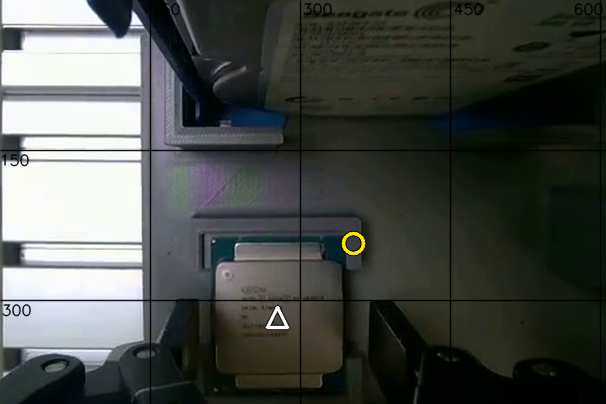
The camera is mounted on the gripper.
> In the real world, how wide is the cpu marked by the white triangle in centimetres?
Close to 4.2 cm.
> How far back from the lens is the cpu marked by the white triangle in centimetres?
15.9 cm from the camera.
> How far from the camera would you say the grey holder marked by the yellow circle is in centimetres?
Somewhere near 16.2 cm.
